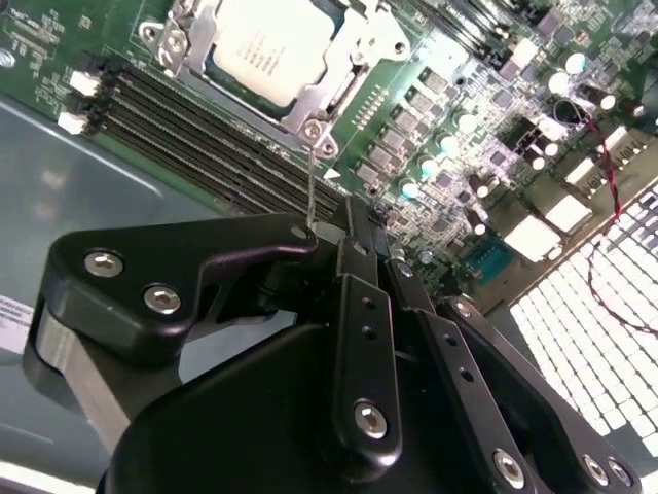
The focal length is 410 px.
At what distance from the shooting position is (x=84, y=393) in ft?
0.223

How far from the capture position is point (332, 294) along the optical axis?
0.097 meters

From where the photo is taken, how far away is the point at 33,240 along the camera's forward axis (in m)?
0.234

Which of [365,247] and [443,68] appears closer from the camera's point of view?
[365,247]

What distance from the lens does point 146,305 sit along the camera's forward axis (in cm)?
6.7

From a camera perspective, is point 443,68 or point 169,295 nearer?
point 169,295

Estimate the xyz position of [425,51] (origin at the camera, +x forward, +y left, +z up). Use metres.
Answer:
(0.178, -0.043, 0.085)

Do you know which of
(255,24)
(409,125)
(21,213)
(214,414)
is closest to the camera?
(214,414)

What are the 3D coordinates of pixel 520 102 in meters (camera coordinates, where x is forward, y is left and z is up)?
(0.189, -0.090, 0.067)

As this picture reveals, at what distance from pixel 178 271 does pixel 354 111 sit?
140mm

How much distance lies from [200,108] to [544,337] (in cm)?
19.0

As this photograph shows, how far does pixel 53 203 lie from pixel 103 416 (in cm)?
19.1

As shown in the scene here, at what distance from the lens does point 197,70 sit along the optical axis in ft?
0.583

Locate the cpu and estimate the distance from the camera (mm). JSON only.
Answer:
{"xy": [269, 46], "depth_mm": 171}

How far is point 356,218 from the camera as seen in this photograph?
14.0 centimetres

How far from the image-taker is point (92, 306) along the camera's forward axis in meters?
0.065

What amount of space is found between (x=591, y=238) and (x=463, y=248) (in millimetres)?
65

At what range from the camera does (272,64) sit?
0.175 meters
